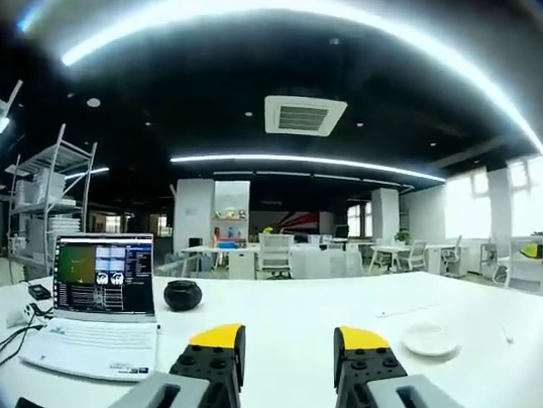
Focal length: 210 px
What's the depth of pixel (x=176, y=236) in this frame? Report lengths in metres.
The camera sees pixel (x=176, y=236) at a depth of 5.18 metres.
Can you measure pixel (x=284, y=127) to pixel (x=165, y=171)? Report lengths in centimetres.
Measured in 3D, the distance from pixel (x=284, y=127) to pixel (x=165, y=171) is 336 centimetres.
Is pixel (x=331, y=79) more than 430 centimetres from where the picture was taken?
no
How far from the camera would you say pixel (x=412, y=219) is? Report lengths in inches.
The range from the camera to pixel (x=412, y=219) is 218 inches.
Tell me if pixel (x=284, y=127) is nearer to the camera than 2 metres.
no
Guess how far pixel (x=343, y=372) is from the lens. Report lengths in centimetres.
From where the picture was taken, pixel (x=343, y=372) is about 6 centimetres away.
